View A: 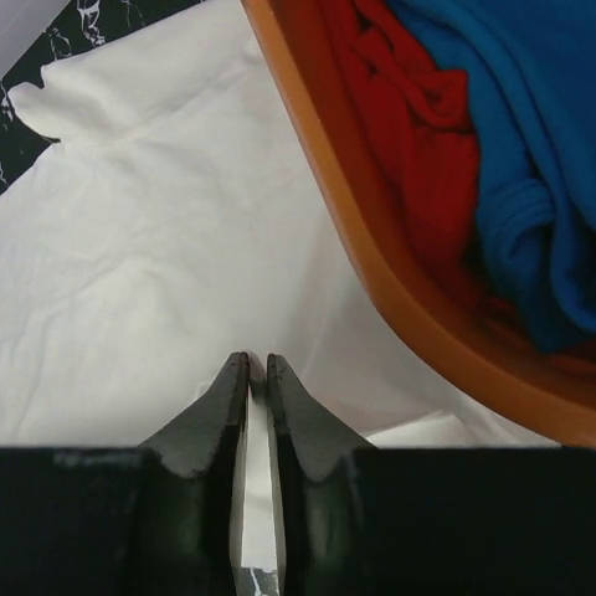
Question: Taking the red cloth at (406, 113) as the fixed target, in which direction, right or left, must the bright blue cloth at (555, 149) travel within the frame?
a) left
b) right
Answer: a)

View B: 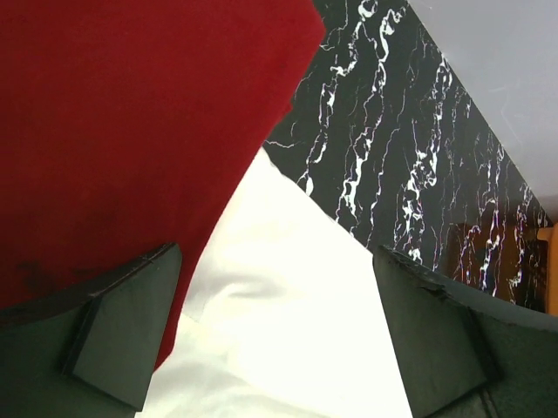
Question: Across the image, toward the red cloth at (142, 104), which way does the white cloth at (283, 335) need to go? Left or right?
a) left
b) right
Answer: a)

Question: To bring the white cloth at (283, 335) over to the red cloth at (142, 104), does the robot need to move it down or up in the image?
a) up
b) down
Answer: a)

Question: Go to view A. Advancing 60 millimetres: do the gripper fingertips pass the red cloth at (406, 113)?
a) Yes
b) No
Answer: a)

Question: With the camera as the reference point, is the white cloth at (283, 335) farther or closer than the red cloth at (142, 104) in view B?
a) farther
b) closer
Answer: a)

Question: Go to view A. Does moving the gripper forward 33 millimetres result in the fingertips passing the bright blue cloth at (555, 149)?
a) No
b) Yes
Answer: b)

